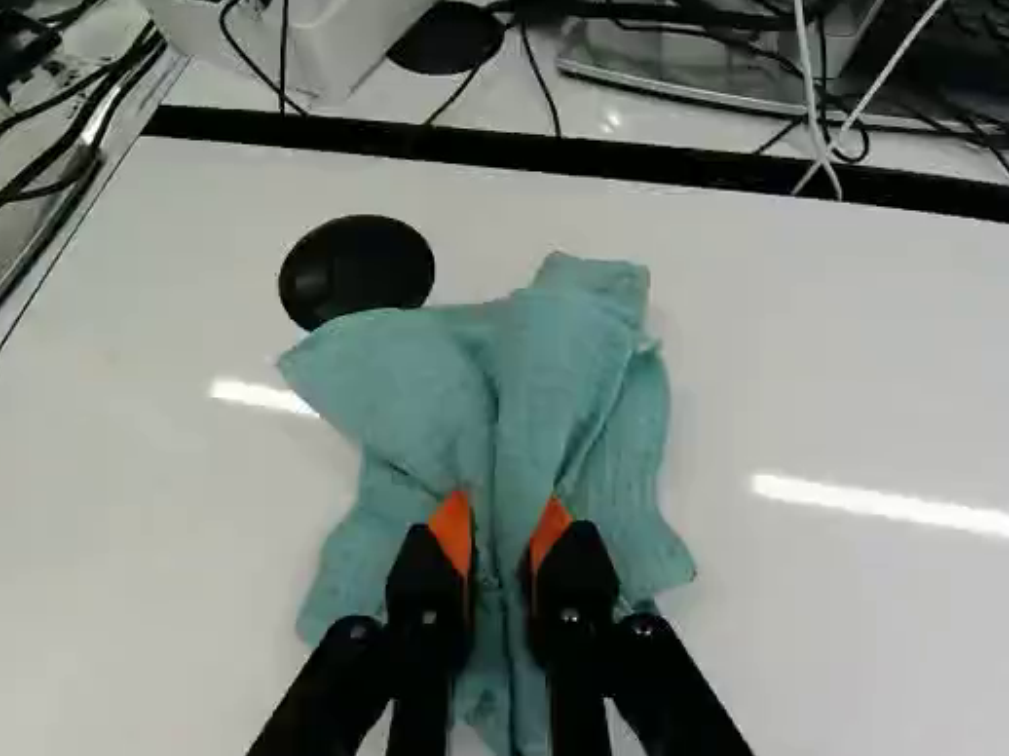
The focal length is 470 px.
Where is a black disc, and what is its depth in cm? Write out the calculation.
Location: (357, 269)
Edges: (279, 284), (431, 251)
Size in pixels = sqrt((431 - 279)^2 + (284 - 251)^2) = 156 px
True size ≈ 8.8 cm
Depth = focal length * true size / size in pixels = 470 * 8.8 / 156 = 26.5 cm
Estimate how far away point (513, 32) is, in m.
0.339
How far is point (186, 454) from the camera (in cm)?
22.4
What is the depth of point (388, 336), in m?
0.213
